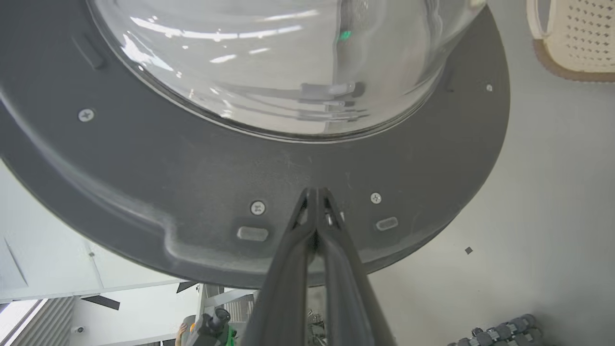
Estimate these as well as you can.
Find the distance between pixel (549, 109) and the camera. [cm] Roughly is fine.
34 centimetres.
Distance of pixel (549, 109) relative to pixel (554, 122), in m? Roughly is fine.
0.02 metres.
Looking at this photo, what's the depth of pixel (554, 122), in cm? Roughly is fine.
33 centimetres.
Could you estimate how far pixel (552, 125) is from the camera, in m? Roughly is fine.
0.33 metres.
